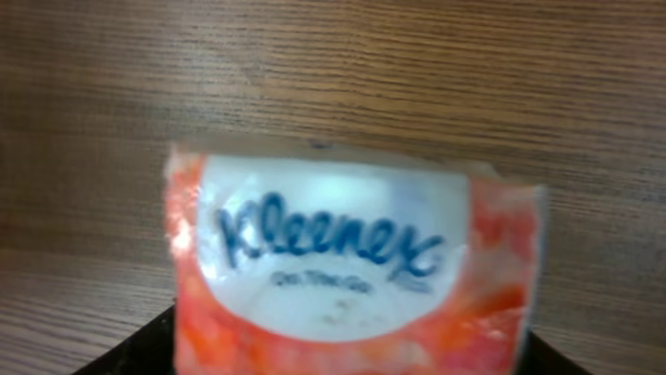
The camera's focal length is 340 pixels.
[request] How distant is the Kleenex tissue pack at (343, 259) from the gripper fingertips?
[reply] 0.043 meters
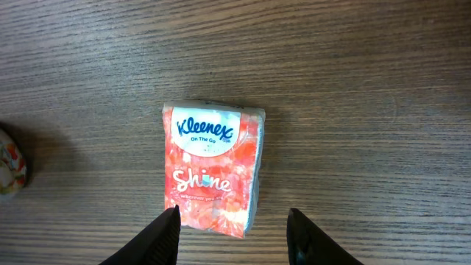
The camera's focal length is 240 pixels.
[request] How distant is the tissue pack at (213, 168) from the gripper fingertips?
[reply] 0.039 meters
